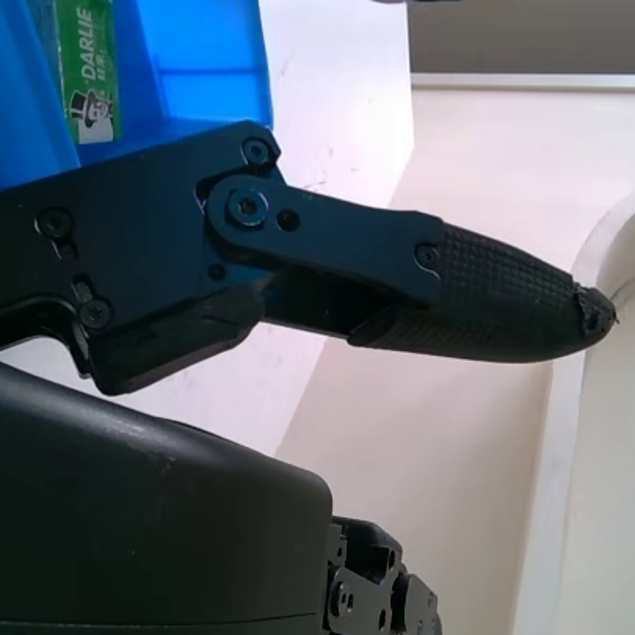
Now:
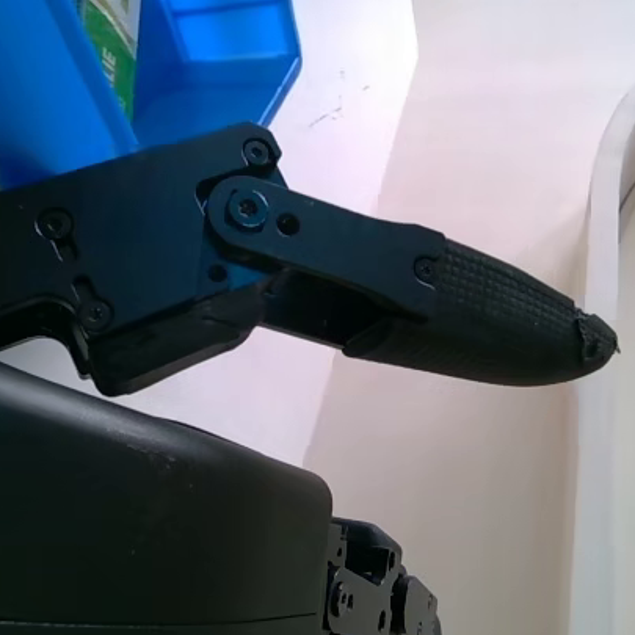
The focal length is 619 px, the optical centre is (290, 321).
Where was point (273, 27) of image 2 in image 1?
[251, 95]
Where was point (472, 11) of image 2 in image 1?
[471, 118]
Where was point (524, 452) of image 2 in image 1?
[477, 550]
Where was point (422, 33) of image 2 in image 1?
[422, 132]
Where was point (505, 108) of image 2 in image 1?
[492, 210]
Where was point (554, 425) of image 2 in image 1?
[510, 526]
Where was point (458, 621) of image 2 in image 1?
out of view
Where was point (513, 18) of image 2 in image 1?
[508, 129]
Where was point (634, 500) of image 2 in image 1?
[584, 615]
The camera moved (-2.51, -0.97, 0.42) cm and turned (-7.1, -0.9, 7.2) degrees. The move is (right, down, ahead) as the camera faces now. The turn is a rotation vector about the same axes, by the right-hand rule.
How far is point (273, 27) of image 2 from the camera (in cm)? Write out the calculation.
Same point in image 1: (251, 95)
Lens distortion: small
With the camera's turn undone = (251, 95) rotated by (7.1, 0.9, -7.2) degrees = (224, 11)
Disparity in x = 224 − 273 = -49 px
Pixels from centre = 224 − 290 = -66 px
Depth = (focal length × move right − pixels from centre × move ahead) / disparity = (619 × (-2.51) − (-66) × 0.42) / (-49) = (-1553.69 − (-27.72)) / (-49) = -1525.97 / (-49) = 31.1 cm
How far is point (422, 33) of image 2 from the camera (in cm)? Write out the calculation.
Same point in image 1: (422, 132)
Lens distortion: small
With the camera's turn undone = (422, 132) rotated by (7.1, 0.9, -7.2) degrees = (408, 27)
Disparity in x = 408 − 422 = -14 px
Pixels from centre = 408 − 290 = 118 px
Depth = (focal length × move right − pixels from centre × move ahead) / disparity = (619 × (-2.51) − 118 × 0.42) / (-14) = (-1553.69 − 49.56) / (-14) = -1603.25 / (-14) = 114.5 cm
